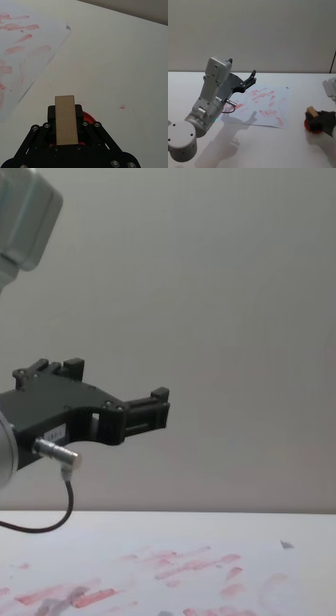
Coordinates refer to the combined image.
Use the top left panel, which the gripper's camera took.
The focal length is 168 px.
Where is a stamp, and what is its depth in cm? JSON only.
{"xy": [66, 120], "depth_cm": 14.3}
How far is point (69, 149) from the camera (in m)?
0.109
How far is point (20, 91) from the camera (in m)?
0.240
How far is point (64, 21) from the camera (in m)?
0.337
